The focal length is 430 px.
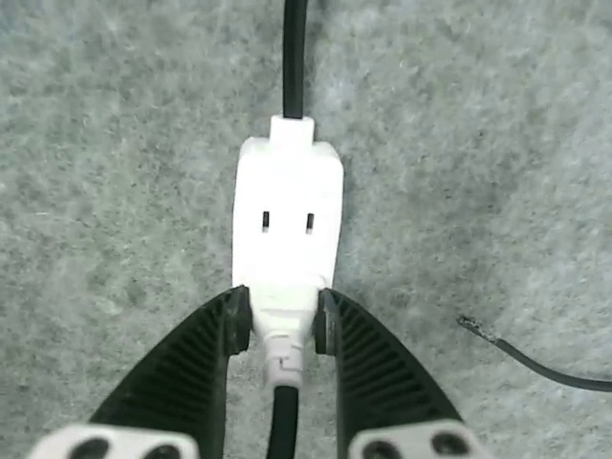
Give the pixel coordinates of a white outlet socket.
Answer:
[286, 224]

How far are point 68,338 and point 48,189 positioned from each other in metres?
0.056

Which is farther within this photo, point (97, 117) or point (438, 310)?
point (438, 310)

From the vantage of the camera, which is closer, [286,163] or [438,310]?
[286,163]

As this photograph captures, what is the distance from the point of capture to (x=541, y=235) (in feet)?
0.508

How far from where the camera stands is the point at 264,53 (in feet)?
0.394

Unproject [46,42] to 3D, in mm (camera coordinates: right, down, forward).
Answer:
(-66, -48, 112)

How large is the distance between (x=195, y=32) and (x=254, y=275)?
0.069 metres

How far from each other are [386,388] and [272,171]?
0.216 feet

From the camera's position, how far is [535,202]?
149 mm

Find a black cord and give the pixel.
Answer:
(294,57)

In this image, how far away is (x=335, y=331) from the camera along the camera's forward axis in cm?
11.9

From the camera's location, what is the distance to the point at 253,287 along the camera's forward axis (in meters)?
0.130

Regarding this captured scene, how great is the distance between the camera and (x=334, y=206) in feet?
0.417

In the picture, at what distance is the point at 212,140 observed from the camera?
5.07 inches

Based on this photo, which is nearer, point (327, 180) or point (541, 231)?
point (327, 180)

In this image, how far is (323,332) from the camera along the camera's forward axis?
12.3cm

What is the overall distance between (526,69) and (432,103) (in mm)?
29

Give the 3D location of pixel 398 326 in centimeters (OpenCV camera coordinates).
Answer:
(3.7, 3.8, 16.7)
